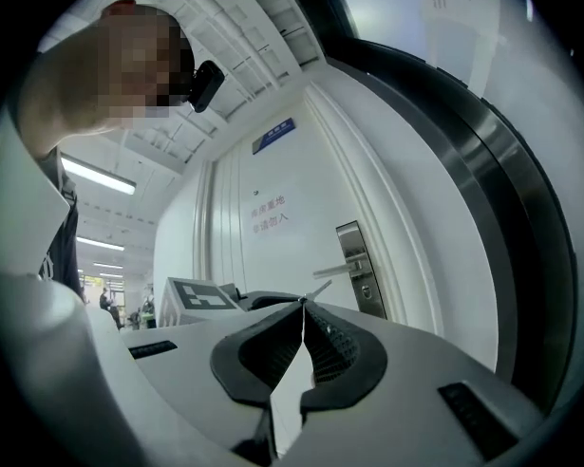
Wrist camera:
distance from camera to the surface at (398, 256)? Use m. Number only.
0.295
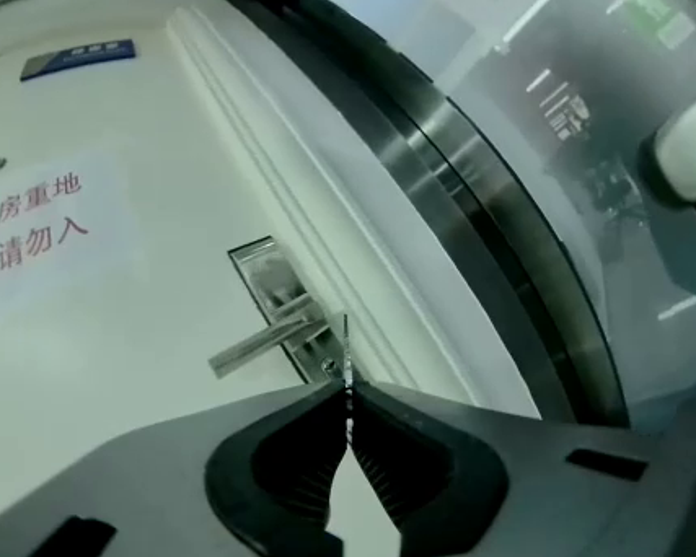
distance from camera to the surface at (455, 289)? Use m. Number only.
0.468
